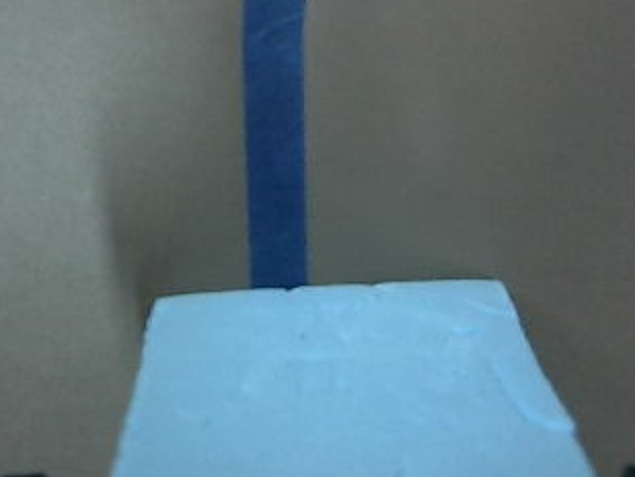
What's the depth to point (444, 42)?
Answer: 15.3 cm
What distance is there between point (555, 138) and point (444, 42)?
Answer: 2.5 cm
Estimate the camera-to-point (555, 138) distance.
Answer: 16.0 cm
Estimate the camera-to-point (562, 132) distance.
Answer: 15.9 cm
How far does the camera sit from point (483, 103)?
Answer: 15.7 cm
